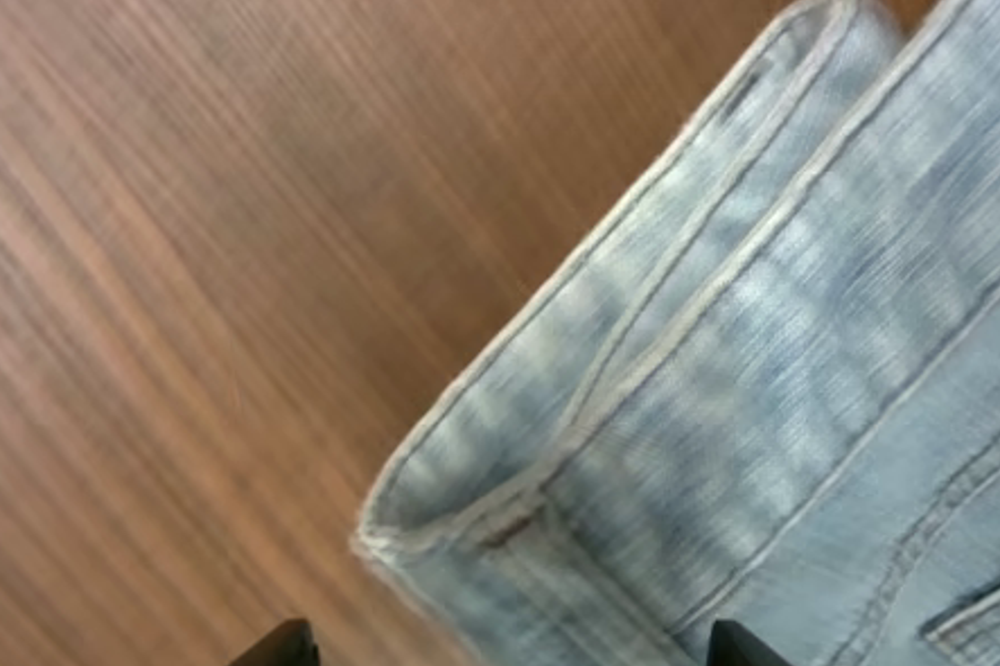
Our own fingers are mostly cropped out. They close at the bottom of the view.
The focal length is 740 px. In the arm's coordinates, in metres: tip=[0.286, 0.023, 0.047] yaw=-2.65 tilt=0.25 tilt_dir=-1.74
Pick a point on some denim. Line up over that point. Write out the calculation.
Denim: at (840, 421)
Spot straight below the gripper: (471, 500)
Offset right in the picture ≈ 0.075 m
Offset up in the picture ≈ 0.014 m
Picture right, in the arm's axes = (cos(yaw), sin(yaw)) = (cos(-2.65), sin(-2.65)) = (-0.882, -0.472)
Picture up, in the arm's axes = (-sin(yaw), cos(yaw)) = (0.472, -0.882)
Move = offset right × picture right + offset up × picture up = 0.075 × (-0.882, -0.472) + 0.014 × (0.472, -0.882) = (-0.060, -0.048) m
Goal = tip + move = (0.286, 0.023) + (-0.060, -0.048) = (0.226, -0.025) m
Length of the move = √((-0.060)² + (-0.048)²) = 0.077 m
Lined up before the move (within 0.02 m)? 0.077 ≥ 0.02, so no
